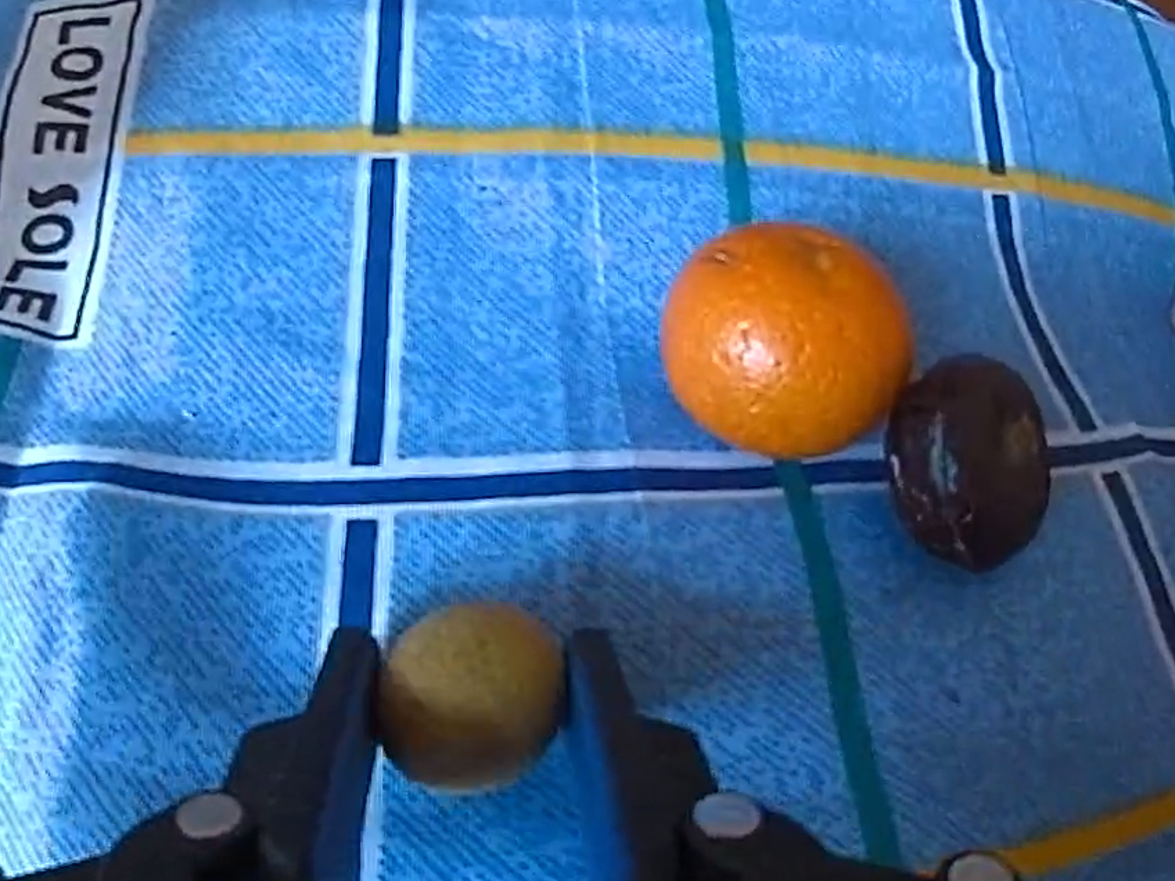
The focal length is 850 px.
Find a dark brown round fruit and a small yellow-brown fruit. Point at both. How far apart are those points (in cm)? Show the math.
Dark brown round fruit: at (967, 463), depth ≈ 12.2 cm
Small yellow-brown fruit: at (471, 696), depth ≈ 10.4 cm
Difference across the image ≈ 8.7 cm
Depth difference = 12.2 − 10.4 = 1.8 cm
Straight-line distance = √(difference across the image² + depth difference²) = √(8.7² + 1.8²) = 8.9 cm
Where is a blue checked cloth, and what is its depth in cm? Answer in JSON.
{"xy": [215, 328], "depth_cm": 16.4}
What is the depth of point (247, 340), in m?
0.164
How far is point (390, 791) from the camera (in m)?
0.115
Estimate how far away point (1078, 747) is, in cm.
11.1
